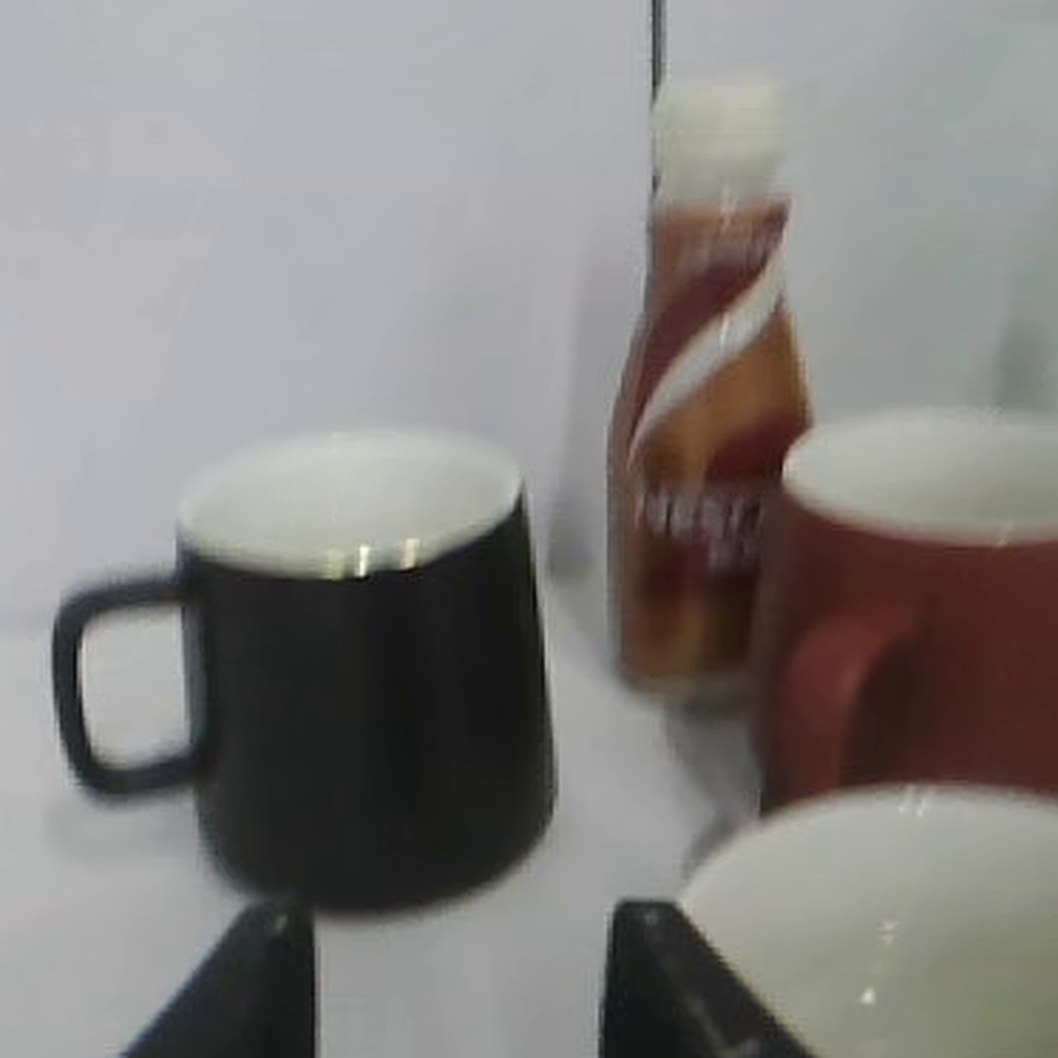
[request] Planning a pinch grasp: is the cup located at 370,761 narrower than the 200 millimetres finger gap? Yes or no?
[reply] Yes.
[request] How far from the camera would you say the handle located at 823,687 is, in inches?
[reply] 10.8 inches.
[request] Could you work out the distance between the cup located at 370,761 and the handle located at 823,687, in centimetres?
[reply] 9.4 centimetres.
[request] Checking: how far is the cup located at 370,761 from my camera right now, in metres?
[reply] 0.298 metres.
